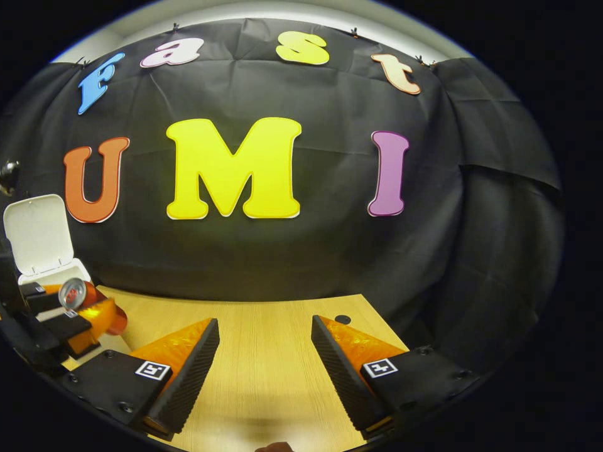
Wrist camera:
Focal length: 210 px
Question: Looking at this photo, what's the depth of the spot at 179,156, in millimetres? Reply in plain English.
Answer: It's roughly 420 mm from the lens.

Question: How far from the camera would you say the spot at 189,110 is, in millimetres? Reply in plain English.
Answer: I'd say 390 mm.

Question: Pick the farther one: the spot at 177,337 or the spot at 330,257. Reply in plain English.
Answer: Looks like the spot at 330,257.

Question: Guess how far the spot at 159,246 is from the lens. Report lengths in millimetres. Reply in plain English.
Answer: The spot at 159,246 sits about 473 mm away.

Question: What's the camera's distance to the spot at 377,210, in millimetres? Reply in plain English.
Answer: Depth: 608 mm.

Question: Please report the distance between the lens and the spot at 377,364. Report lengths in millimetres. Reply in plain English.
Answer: I'd say 67 mm.

